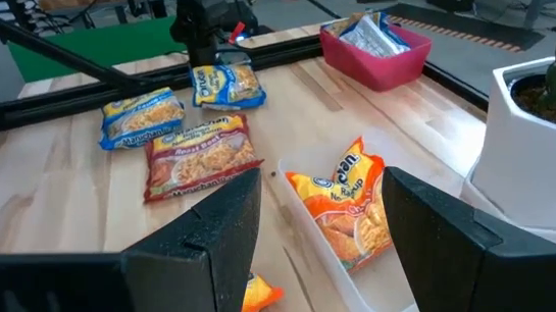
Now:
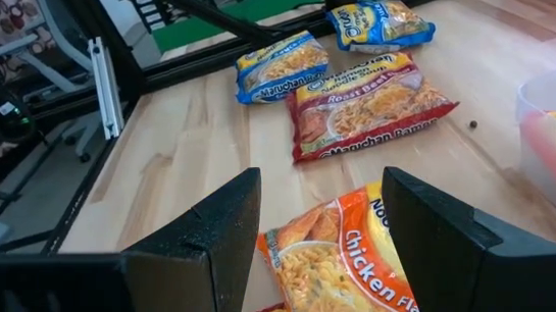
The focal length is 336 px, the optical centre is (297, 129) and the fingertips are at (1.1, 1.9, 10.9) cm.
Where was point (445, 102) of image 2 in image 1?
[254, 159]
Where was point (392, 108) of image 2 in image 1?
[219, 162]
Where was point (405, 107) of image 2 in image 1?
[228, 162]
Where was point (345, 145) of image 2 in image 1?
[183, 188]
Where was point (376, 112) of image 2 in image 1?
[208, 165]
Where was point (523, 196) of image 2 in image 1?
[286, 222]
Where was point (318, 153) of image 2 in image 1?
[163, 195]
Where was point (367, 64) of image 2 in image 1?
[209, 124]
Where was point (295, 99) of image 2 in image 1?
[152, 148]
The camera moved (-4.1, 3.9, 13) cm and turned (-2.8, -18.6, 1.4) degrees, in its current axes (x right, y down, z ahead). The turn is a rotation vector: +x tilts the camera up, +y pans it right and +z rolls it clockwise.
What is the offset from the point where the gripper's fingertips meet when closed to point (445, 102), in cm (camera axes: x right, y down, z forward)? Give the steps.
Match in image 1: (254, 159)
Lens distortion: small
Without the rotation = (254, 159) rotated by (2.8, 18.6, -1.4) degrees = (365, 142)
Disparity in x = 365 - 445 = -80 px
Pixels from centre = 365 - 297 = 68 px
Depth = (focal length · move right - pixels from centre · move ahead) / disparity = (336 · (-4.1) - 68 · 13) / (-80) = (-1377.6 - 884) / (-80) = -2261.6 / (-80) = 28.3 cm
Right of the camera = (x - centre x) · depth / focal length = (445 - 297) · 28.3 / 336 = 12.5 cm
Down from the camera = (y - centre y) · depth / focal length = (102 - 129) · 28.3 / 336 = -2.3 cm
From the fingertips = (right, down, depth) - fingertips = (12.5, -2.3, 28.3) - (1.1, 1.9, 10.9) = (11.4, -4.2, 17.4) cm
Would closing now pinch that exact spot? no
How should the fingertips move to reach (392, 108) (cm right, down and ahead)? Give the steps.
Match in image 1: (219, 162)
Lens distortion: small
Without the rotation = (219, 162) rotated by (2.8, 18.6, -1.4) degrees = (330, 145)
Disparity in x = 330 - 392 = -62 px
Pixels from centre = 330 - 297 = 33 px
Depth = (focal length · move right - pixels from centre · move ahead) / disparity = (336 · (-4.1) - 33 · 13) / (-62) = (-1377.6 - 429) / (-62) = -1806.6 / (-62) = 29.1 cm
Right of the camera = (x - centre x) · depth / focal length = (392 - 297) · 29.1 / 336 = 8.2 cm
Down from the camera = (y - centre y) · depth / focal length = (108 - 129) · 29.1 / 336 = -1.8 cm
From the fingertips = (right, down, depth) - fingertips = (8.2, -1.8, 29.1) - (1.1, 1.9, 10.9) = (7.1, -3.7, 18.2) cm
Would closing now pinch that exact spot? no
